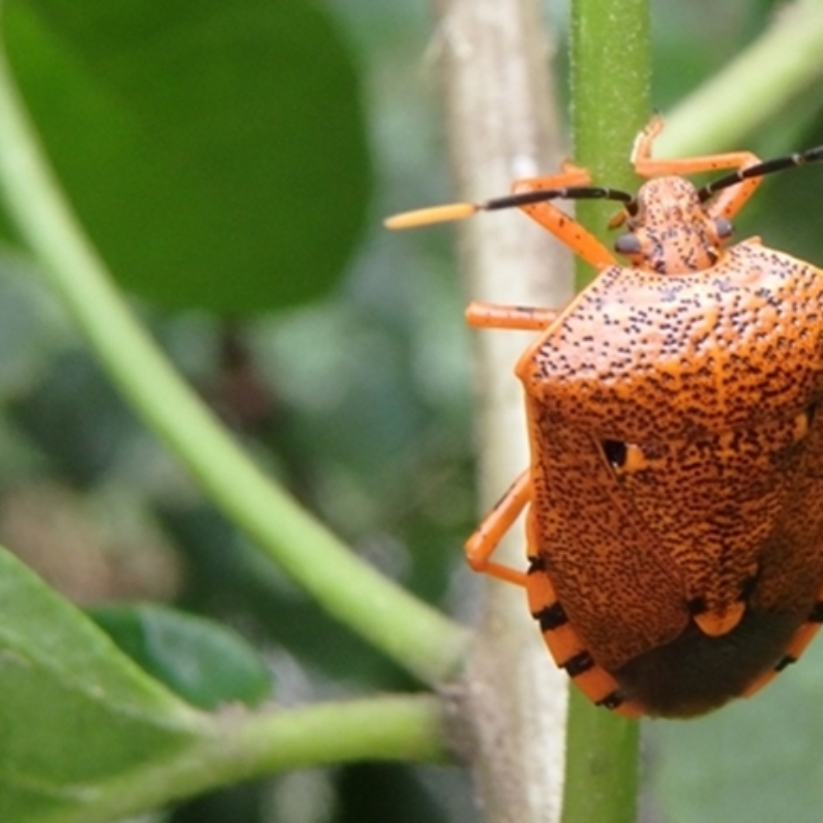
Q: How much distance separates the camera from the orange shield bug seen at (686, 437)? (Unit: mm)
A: 64 millimetres
